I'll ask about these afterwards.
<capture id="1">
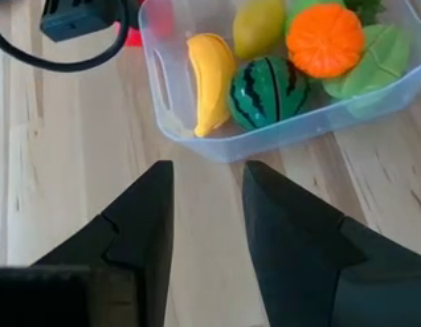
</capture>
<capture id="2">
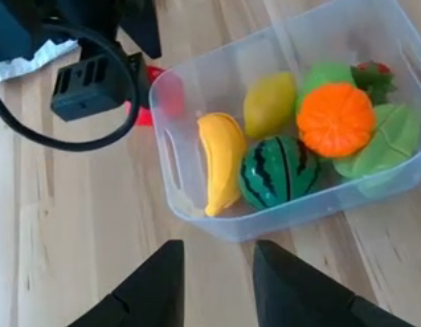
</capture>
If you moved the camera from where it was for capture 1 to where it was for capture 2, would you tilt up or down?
Up.
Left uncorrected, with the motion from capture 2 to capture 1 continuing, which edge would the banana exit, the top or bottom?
Top.
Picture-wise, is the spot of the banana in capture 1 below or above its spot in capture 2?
Above.
